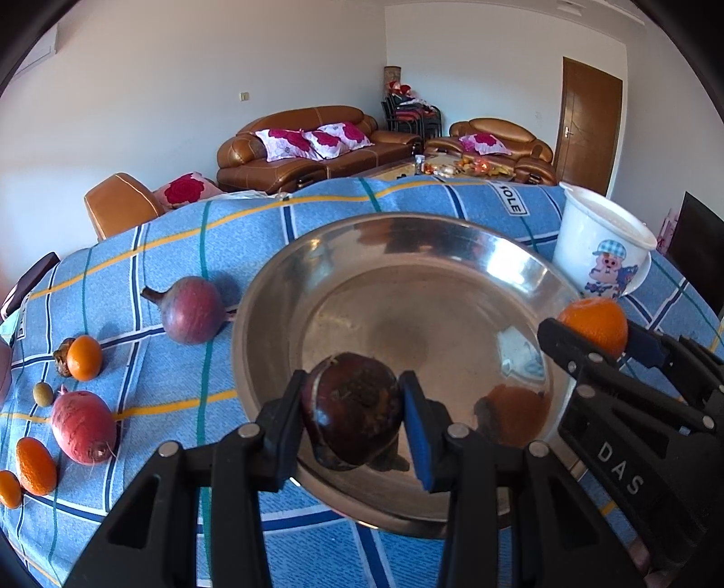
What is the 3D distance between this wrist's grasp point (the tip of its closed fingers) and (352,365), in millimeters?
34

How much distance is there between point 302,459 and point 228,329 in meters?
0.13

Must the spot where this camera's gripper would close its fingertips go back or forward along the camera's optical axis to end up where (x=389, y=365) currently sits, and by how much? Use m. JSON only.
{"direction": "forward", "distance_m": 0.035}

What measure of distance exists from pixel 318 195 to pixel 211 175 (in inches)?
97.84

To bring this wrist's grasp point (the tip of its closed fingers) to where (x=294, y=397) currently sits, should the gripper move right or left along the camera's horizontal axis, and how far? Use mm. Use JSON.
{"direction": "left", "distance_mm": 21}

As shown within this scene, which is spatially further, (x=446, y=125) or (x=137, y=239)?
(x=446, y=125)

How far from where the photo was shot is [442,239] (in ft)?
0.74

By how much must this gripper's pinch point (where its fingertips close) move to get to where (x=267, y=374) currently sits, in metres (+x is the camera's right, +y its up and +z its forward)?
(-0.044, 0.002, 0.003)

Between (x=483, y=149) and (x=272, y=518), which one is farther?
(x=483, y=149)

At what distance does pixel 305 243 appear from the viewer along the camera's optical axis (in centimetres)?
19.6

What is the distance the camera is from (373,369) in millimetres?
102

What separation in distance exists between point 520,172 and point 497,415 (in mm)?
3039

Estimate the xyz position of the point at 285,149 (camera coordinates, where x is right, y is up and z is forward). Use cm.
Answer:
(-54.4, 126.5, 189.1)

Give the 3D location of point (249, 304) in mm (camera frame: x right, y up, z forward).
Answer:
(-59, 3, 150)

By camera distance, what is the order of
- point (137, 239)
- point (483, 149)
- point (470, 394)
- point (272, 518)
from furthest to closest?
point (483, 149) → point (137, 239) → point (470, 394) → point (272, 518)

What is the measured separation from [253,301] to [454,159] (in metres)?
2.26

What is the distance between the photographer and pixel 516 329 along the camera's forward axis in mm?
181

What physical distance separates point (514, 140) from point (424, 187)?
3.52 metres

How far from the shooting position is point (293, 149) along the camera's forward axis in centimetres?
191.8

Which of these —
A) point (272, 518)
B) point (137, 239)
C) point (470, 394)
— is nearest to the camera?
point (272, 518)

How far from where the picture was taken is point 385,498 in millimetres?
91

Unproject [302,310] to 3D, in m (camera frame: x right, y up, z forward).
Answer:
(-0.035, -0.001, 0.187)

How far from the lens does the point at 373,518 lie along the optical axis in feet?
0.24

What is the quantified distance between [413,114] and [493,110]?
3.758 feet

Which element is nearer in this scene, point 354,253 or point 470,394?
point 470,394

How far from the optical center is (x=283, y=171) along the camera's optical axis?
5.647 ft

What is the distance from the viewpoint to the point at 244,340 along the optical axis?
13.2 cm
